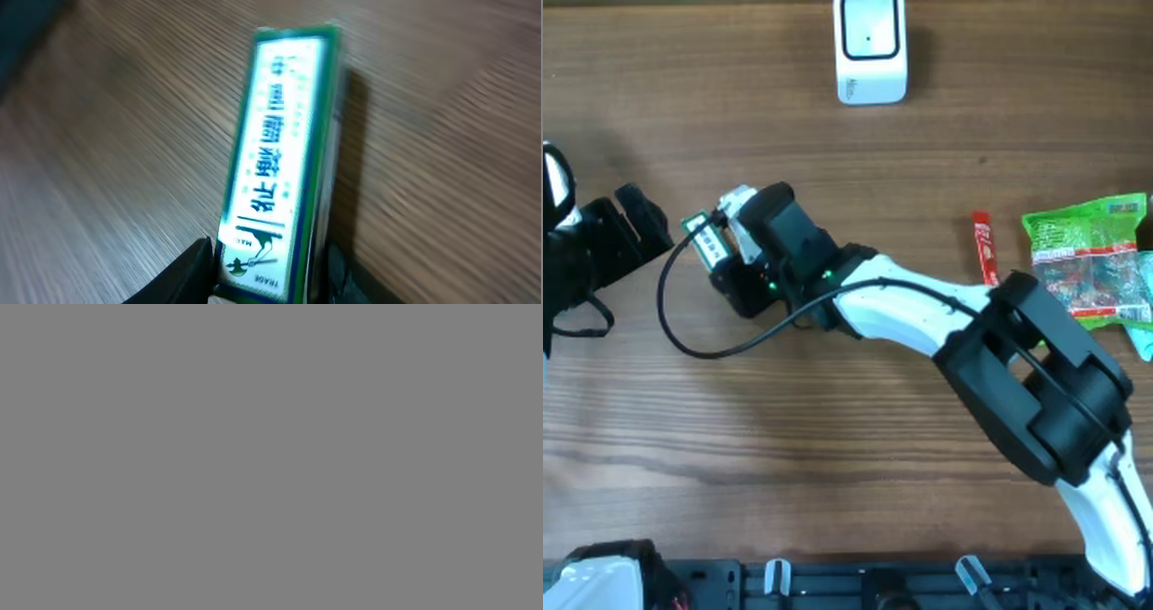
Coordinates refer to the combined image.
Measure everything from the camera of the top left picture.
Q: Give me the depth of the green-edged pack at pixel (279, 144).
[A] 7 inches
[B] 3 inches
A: B
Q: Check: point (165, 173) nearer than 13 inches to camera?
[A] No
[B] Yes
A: B
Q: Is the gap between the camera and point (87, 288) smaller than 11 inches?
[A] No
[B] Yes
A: B
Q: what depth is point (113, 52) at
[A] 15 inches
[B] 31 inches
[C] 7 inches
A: C
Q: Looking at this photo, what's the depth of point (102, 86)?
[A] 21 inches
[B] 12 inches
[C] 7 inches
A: C
